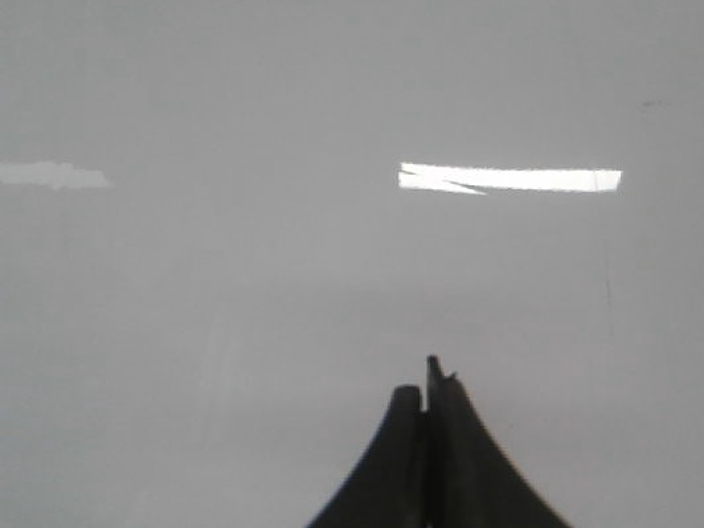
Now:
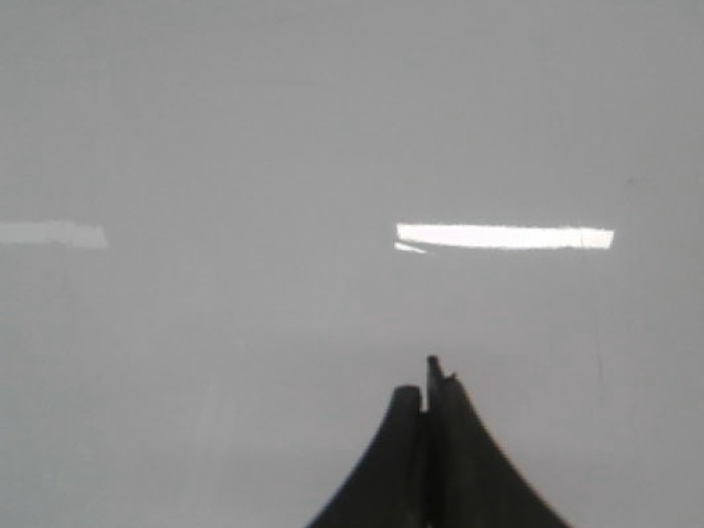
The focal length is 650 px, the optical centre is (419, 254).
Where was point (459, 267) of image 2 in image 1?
[464, 206]
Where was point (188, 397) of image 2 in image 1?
[191, 340]
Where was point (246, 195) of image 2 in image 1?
[243, 133]
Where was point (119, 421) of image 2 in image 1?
[122, 364]
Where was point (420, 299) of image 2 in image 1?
[424, 239]
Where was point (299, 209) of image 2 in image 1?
[298, 147]
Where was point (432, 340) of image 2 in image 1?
[436, 280]
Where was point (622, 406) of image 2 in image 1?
[629, 344]
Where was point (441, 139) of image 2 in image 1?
[444, 72]
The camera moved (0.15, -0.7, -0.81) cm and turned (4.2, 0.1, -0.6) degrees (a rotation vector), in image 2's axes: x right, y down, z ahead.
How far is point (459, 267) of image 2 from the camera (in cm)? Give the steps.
In image 1: (464, 206)
Lens distortion: small
Corrected for the turn = (464, 206) rotated by (-4.2, -0.1, 0.6) degrees = (463, 254)
Disparity in y = 254 - 267 = -13 px
Pixels from centre = 254 - 254 = 0 px
Depth = (focal length · move down - pixels from centre · move ahead) / disparity = (650 · (-0.7) - 0 · (-0.81)) / (-13) = (-455 - 0) / (-13) = -455 / (-13) = 35.0 cm
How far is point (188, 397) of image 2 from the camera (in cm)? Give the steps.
In image 1: (191, 340)
Lens distortion: small
Corrected for the turn = (191, 340) rotated by (-4.2, -0.1, 0.6) degrees = (186, 387)
Disparity in y = 387 - 397 = -10 px
Pixels from centre = 387 - 254 = 133 px
Depth = (focal length · move down - pixels from centre · move ahead) / disparity = (650 · (-0.7) - 133 · (-0.81)) / (-10) = (-455 - (-107.73)) / (-10) = -347.27 / (-10) = 34.7 cm
